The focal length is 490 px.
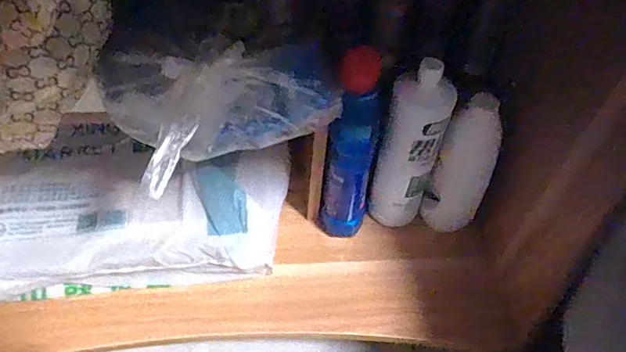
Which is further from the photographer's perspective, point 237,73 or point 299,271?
point 299,271

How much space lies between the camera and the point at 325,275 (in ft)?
2.20

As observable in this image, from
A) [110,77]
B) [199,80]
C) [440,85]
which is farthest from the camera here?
[440,85]

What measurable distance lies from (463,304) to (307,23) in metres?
0.42

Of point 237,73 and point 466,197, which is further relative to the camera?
point 466,197

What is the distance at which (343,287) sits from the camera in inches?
26.07

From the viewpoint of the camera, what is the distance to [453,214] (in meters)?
0.68

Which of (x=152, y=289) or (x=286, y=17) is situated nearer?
(x=286, y=17)

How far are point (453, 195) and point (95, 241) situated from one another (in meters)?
0.47

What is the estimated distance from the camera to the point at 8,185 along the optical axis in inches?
24.32

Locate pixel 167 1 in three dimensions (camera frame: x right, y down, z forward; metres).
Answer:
(-0.148, -0.178, 0.499)

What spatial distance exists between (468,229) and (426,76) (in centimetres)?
23.7

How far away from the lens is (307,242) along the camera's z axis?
725mm

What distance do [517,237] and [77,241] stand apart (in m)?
0.54

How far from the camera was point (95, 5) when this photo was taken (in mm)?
454

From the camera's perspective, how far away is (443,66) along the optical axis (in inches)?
21.50

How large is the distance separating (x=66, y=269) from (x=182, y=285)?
143 millimetres

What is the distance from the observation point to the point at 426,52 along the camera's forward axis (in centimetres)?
54.6

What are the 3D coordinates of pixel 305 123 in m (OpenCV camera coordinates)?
(-0.008, -0.055, 0.515)

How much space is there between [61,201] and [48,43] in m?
0.27

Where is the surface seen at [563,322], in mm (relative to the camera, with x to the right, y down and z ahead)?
(288, 168, 562)

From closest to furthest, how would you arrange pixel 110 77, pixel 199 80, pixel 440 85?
pixel 199 80 → pixel 110 77 → pixel 440 85

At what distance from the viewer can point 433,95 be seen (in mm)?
559
